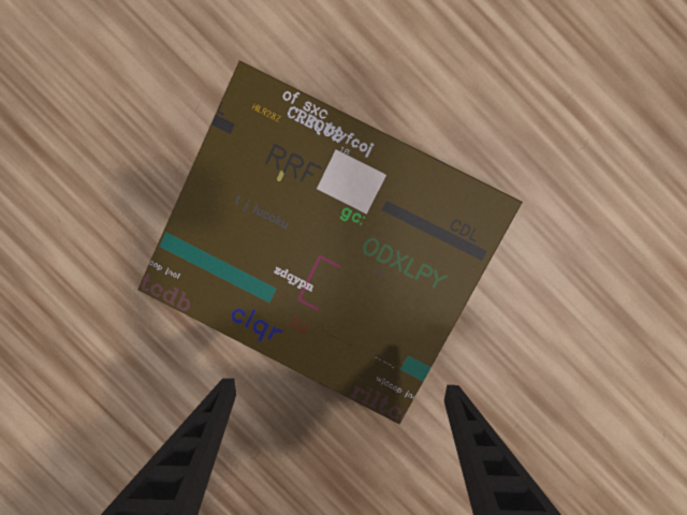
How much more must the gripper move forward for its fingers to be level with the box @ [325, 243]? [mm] 60 millimeters
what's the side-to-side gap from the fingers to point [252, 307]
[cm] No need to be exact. Left 4 centimeters
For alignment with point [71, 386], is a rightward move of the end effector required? No
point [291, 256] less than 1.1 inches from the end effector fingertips No
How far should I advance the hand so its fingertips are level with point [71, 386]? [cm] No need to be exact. 6 centimeters
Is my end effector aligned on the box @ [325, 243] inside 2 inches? Yes
